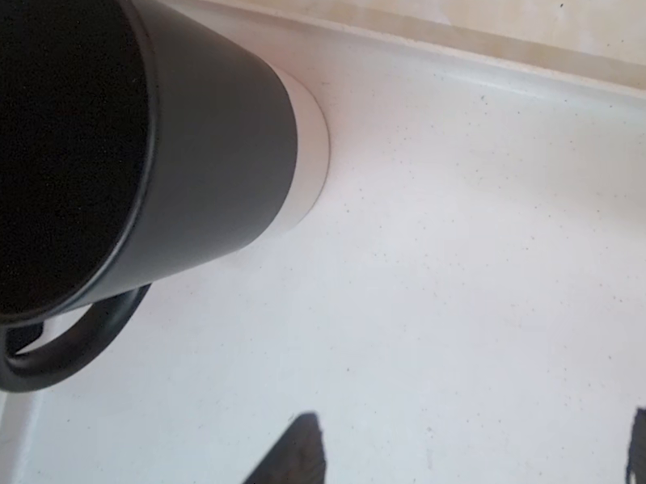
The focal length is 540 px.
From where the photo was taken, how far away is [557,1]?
0.605ft

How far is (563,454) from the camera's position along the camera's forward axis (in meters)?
0.197

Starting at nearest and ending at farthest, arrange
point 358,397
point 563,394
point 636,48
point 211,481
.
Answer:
point 636,48 → point 563,394 → point 358,397 → point 211,481

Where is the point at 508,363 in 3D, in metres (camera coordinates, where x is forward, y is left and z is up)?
(0.204, -0.070, -0.043)

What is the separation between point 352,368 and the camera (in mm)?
236

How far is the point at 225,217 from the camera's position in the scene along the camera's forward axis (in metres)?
0.178

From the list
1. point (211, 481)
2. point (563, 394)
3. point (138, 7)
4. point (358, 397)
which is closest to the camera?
point (138, 7)

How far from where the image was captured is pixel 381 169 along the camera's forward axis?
0.223m

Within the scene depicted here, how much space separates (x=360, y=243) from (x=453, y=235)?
1.57 inches

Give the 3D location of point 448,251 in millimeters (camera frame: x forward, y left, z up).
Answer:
(212, -49, -4)

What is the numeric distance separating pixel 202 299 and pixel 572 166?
0.552 ft

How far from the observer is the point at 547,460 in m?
0.200

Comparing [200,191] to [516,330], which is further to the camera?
[516,330]

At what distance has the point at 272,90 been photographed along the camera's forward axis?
196mm

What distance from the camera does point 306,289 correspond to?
24.4cm

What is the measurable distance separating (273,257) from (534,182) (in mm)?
115

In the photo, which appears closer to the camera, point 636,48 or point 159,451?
point 636,48

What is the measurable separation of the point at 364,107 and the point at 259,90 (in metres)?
0.056

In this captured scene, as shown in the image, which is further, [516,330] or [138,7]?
[516,330]

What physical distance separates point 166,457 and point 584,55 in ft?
0.780

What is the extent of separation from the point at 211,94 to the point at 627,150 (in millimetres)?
139

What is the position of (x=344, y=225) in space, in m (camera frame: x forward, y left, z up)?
(0.233, -0.010, 0.007)

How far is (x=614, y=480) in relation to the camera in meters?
0.189
